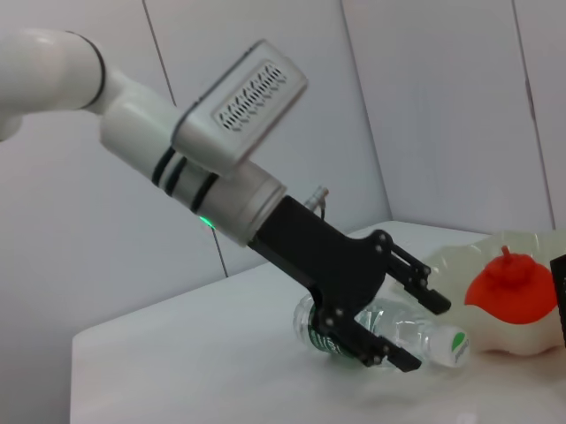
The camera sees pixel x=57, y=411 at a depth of 84.1 cm.
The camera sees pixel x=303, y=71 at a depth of 94.7 cm.
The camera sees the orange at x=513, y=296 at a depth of 45.2 cm.
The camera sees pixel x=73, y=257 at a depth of 83.4 cm.
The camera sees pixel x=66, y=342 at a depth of 83.9 cm.
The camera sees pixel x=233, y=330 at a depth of 67.0 cm.
